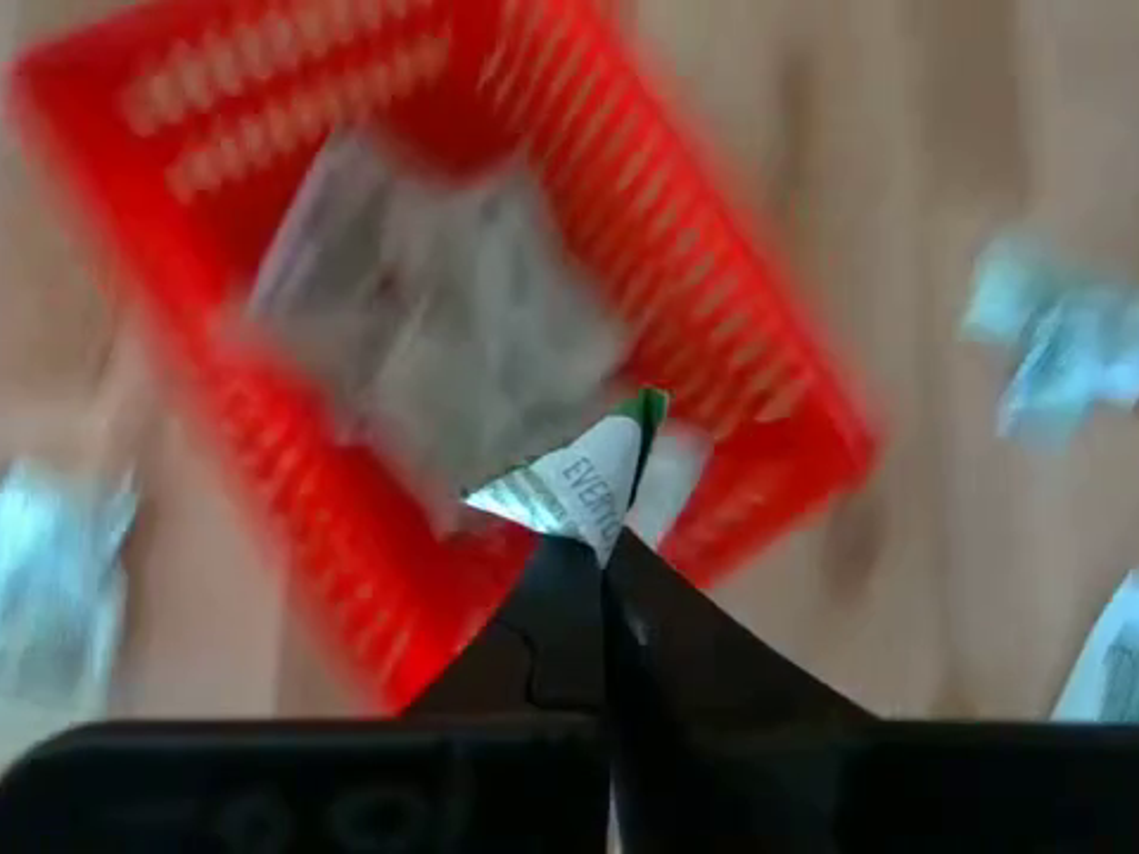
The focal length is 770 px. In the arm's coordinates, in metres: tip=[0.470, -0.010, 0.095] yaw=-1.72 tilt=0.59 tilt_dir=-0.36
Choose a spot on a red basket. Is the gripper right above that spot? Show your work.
Red basket: pixel (188, 98)
Where the gripper would land: (522, 586)
Offset right in the image ≈ -0.079 m
Offset up in the image ≈ 0.102 m
Image right, in the arm's axes = (cos(yaw), sin(yaw)) = (cos(-1.72), sin(-1.72)) = (-0.149, -0.989)
Image up, in the arm's axes = (-sin(yaw), cos(yaw)) = (0.989, -0.149)
Move = offset right × image right + offset up × image up = -0.079 × (-0.149, -0.989) + 0.102 × (0.989, -0.149) = (0.113, 0.063) m
New position = tip + move = (0.470, -0.010) + (0.113, 0.063) = (0.583, 0.053) m
Length of the move = √(0.113² + 0.063²) = 0.129 m
Lined up (within 0.02 m)? 0.129 ≥ 0.02, so no
